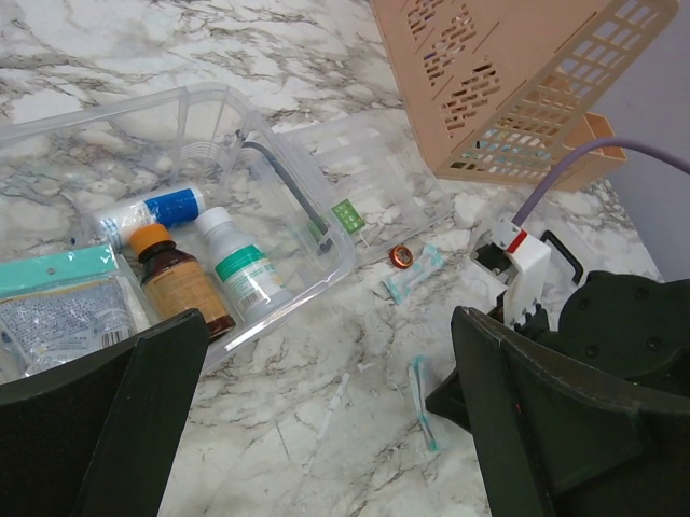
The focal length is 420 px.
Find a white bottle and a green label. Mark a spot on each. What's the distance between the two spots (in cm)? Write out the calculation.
White bottle: pixel (252, 284), depth ≈ 32.6 cm
Green label: pixel (248, 255), depth ≈ 33.2 cm
Gap across the image ≈ 2.3 cm
Depth gap = 33.2 − 32.6 = 0.6 cm
Total distance = √(gap across the image² + depth gap²) = √(2.3² + 0.6²) = 2.4 cm
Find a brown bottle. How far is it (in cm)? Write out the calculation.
Position in the image: (176, 284)
Opposite edges: (150, 299), (201, 269)
Apparent size = √((201 − 150)² + (299 − 269)²) = 59 px
Real size ≈ 4.1 cm
Depth = focal length × real size ÷ apparent size = 420 × 4.1 ÷ 59 = 29.2 cm
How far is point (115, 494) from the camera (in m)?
0.09
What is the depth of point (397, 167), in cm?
52.1
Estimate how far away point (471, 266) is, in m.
0.51
